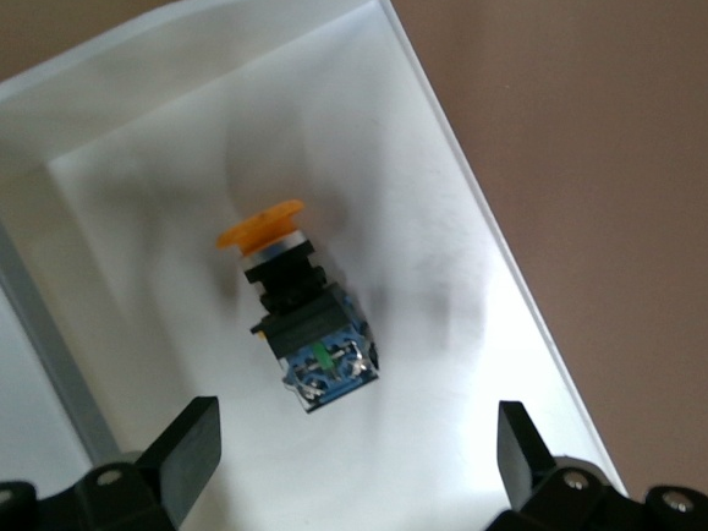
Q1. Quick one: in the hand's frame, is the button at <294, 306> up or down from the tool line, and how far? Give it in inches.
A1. up 1.2

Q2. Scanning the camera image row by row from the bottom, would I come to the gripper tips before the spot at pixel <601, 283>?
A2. yes

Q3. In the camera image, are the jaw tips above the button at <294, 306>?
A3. no

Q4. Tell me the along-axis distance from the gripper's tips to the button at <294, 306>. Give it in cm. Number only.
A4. 2.8

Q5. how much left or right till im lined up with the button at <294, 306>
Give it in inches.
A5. left 1.1

